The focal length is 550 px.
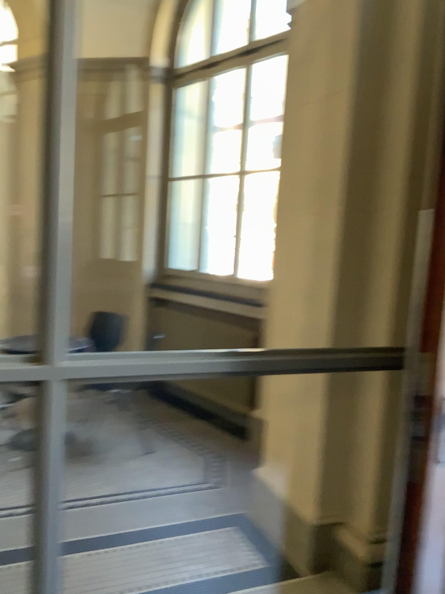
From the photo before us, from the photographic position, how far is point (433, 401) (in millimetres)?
1543

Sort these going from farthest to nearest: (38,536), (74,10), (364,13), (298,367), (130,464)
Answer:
1. (130,464)
2. (364,13)
3. (298,367)
4. (38,536)
5. (74,10)

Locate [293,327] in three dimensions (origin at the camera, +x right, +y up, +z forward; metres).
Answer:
(0.36, -0.15, 2.77)

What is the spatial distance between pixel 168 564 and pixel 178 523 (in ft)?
1.21

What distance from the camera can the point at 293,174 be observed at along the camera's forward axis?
2.84m

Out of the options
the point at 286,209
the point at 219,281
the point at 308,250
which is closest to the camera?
the point at 308,250

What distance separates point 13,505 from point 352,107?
8.61 feet

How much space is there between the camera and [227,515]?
3.02 metres

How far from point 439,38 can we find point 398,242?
34.4 inches

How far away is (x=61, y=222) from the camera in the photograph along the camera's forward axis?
139 cm

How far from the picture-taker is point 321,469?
2.61 m

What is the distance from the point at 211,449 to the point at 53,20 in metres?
3.18

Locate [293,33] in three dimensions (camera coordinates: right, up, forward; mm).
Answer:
(359, 1330, 2796)

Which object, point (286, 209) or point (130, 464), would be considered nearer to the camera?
point (286, 209)

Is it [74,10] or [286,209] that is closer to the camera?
[74,10]

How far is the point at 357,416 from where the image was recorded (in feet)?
8.37

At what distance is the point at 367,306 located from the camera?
2493 mm

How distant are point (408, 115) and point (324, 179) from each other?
0.45m

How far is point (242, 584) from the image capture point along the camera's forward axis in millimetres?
2443

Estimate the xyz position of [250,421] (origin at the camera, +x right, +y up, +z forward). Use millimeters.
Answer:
(223, -999, 4396)

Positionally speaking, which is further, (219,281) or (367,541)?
(219,281)

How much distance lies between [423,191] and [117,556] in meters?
2.18

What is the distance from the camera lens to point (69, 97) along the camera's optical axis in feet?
4.47
